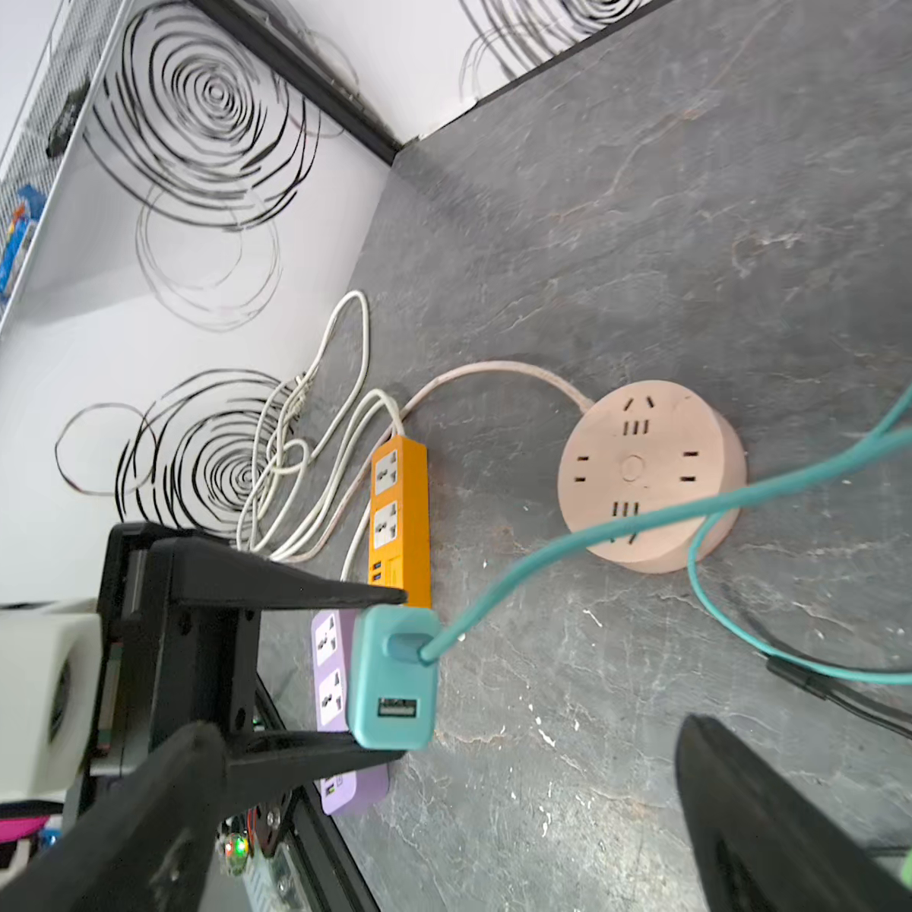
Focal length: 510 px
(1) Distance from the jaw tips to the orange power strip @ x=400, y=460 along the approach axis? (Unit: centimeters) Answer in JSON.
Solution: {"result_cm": 35.1}
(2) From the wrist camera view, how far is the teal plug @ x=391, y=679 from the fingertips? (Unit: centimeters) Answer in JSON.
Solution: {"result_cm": 7.1}
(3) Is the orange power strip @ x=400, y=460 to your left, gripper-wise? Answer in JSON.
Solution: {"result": true}
